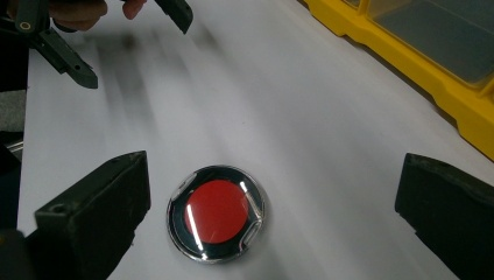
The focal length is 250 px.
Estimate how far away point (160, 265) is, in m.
0.151
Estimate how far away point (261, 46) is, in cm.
26.4
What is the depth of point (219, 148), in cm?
19.5
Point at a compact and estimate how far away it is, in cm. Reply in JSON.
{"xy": [214, 214], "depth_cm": 15.8}
